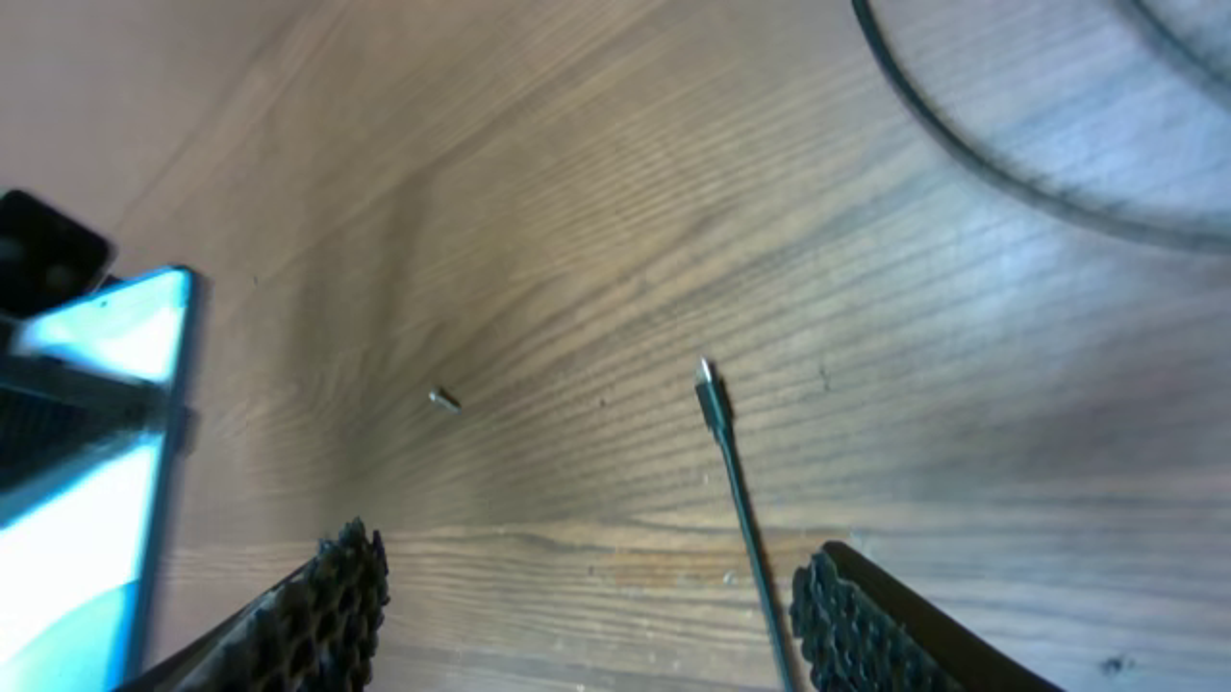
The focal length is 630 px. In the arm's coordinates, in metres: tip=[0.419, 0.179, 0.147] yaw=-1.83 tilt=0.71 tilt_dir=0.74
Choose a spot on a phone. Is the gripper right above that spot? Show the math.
Phone: pixel (83, 512)
Going straight down, the gripper lands at: (870, 419)
Gap right in the picture: about -0.156 m
Gap up in the picture: about -0.017 m
Picture right, in the arm's axes = (cos(yaw), sin(yaw)) = (cos(-1.83), sin(-1.83)) = (-0.256, -0.967)
Picture up, in the arm's axes = (-sin(yaw), cos(yaw)) = (0.967, -0.256)
Move = gap right * picture right + gap up * picture up = -0.156 * (-0.256, -0.967) + (-0.017) * (0.967, -0.256) = (0.023, 0.155) m
Target = tip + move = (0.419, 0.179) + (0.023, 0.155) = (0.442, 0.334) m
Length of the move = sqrt(0.023^2 + 0.155^2) = 0.157 m
Lined up (within 0.02 m)? 0.157 >= 0.02, so no
